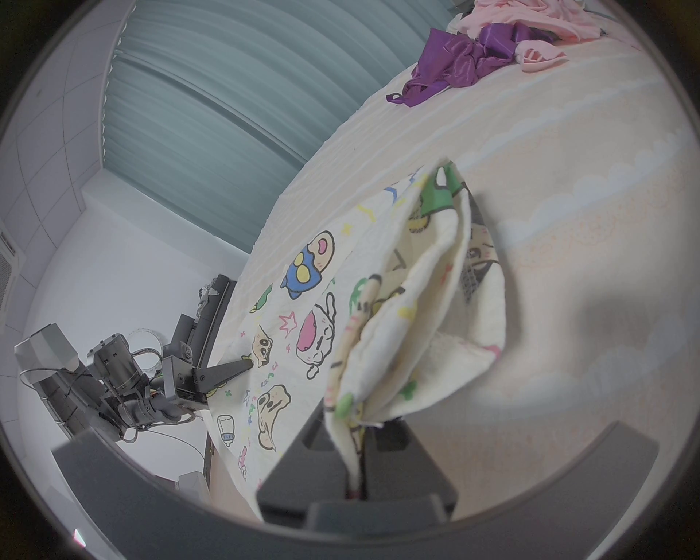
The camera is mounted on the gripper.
camera to pixel column 287, row 199 distance pls
Around 31 in.
how far away is pixel column 309, row 150 from the camera in this shot
Around 49 in.
please estimate depth for pixel column 215, row 252
Around 80 in.
Of pixel column 312, row 129 and pixel column 252, row 380, which sits deeper in the scene?
Pixel column 312, row 129.
farther from camera: pixel column 228, row 241 or pixel column 459, row 403?
Pixel column 228, row 241.
How far do you reckon pixel column 215, row 252 is from pixel column 309, row 150?
Around 66 in.
How far do you reckon pixel column 228, row 241 is from pixel column 252, row 380?
Around 98 in.
Please compute the straight-line distance between pixel column 287, row 199 and pixel column 459, row 403.
Around 36 in.
